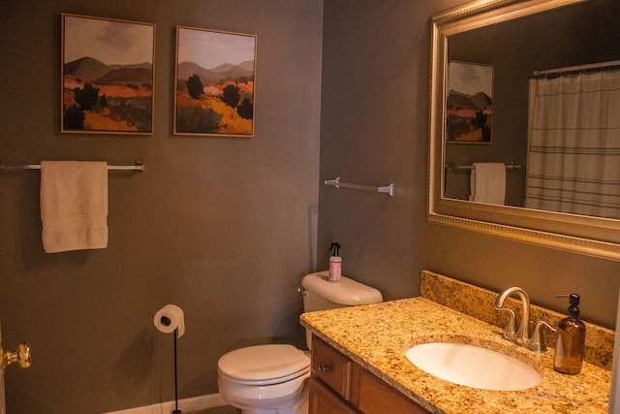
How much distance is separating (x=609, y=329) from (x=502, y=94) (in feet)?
2.61

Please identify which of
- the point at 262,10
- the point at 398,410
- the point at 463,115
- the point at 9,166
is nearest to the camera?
the point at 398,410

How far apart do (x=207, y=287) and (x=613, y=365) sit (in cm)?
219

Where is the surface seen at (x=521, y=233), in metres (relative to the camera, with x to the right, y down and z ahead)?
(0.67, 0.08, 1.72)

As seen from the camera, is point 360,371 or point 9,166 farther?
point 9,166

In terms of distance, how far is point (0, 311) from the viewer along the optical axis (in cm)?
245

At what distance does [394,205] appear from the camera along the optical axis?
2.35 m

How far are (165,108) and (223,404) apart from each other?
1.58 m

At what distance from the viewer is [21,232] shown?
2441 mm

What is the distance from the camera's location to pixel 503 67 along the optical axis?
180 cm

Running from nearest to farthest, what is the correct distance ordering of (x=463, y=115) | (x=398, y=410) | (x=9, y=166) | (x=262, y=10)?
(x=398, y=410) < (x=463, y=115) < (x=9, y=166) < (x=262, y=10)

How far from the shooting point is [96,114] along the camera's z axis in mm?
2506

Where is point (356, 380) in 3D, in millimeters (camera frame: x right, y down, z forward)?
(138, 509, 1595)

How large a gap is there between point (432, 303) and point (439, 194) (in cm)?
42

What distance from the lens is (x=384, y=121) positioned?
241 cm

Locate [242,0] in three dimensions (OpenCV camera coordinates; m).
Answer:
(-0.34, -1.05, 2.76)

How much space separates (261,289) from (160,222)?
0.65 meters

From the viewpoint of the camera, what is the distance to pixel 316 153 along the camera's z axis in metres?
3.00

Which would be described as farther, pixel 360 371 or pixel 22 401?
pixel 22 401

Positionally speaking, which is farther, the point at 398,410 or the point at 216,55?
the point at 216,55

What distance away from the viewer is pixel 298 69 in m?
2.92

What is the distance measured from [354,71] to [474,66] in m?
0.82

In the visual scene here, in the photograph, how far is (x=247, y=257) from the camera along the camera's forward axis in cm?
289
